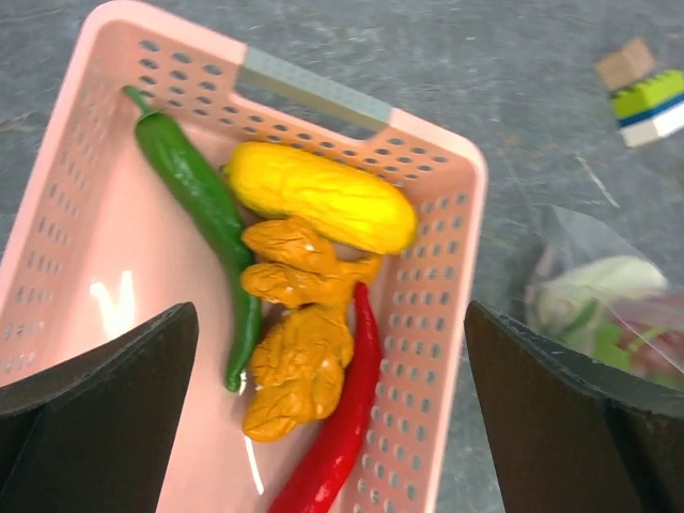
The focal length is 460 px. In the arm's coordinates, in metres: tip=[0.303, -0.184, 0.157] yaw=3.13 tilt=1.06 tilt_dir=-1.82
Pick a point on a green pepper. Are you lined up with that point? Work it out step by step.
Green pepper: pixel (196, 186)
Spot straight below the gripper: (247, 317)
Error right in the picture ≈ -0.032 m
Error up in the picture ≈ 0.072 m
Picture right, in the arm's axes = (cos(yaw), sin(yaw)) = (cos(3.13), sin(3.13)) = (-1.000, 0.012)
Picture up, in the arm's axes = (-sin(yaw), cos(yaw)) = (-0.012, -1.000)
Move = error right × picture right + error up × picture up = -0.032 × (-1.000, 0.012) + 0.072 × (-0.012, -1.000) = (0.031, -0.072) m
Goal = tip + move = (0.303, -0.184) + (0.031, -0.072) = (0.334, -0.256) m
Distance to move = √(0.031² + (-0.072)²) = 0.078 m
Lined up (within 0.02 m)? 0.078 ≥ 0.02, so no
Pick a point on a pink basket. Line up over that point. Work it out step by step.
Pink basket: pixel (108, 259)
Spot straight below the gripper: (247, 317)
Error right in the picture ≈ -0.075 m
Error up in the picture ≈ 0.033 m
Picture right, in the arm's axes = (cos(yaw), sin(yaw)) = (cos(3.13), sin(3.13)) = (-1.000, 0.012)
Picture up, in the arm's axes = (-sin(yaw), cos(yaw)) = (-0.012, -1.000)
Move = error right × picture right + error up × picture up = -0.075 × (-1.000, 0.012) + 0.033 × (-0.012, -1.000) = (0.075, -0.034) m
Goal = tip + move = (0.303, -0.184) + (0.075, -0.034) = (0.378, -0.218) m
Distance to move = √(0.075² + (-0.034)²) = 0.082 m
Already lined up (within 0.02 m)? 0.082 ≥ 0.02, so no
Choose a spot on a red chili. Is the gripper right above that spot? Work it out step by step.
Red chili: pixel (306, 486)
Spot straight below the gripper: (247, 317)
Error right in the picture ≈ 0.035 m
Error up in the picture ≈ -0.097 m
Picture right, in the arm's axes = (cos(yaw), sin(yaw)) = (cos(3.13), sin(3.13)) = (-1.000, 0.012)
Picture up, in the arm's axes = (-sin(yaw), cos(yaw)) = (-0.012, -1.000)
Move = error right × picture right + error up × picture up = 0.035 × (-1.000, 0.012) + (-0.097) × (-0.012, -1.000) = (-0.034, 0.097) m
Goal = tip + move = (0.303, -0.184) + (-0.034, 0.097) = (0.269, -0.087) m
Distance to move = √((-0.034)² + 0.097²) = 0.103 m
Lined up (within 0.02 m)? 0.103 ≥ 0.02, so no
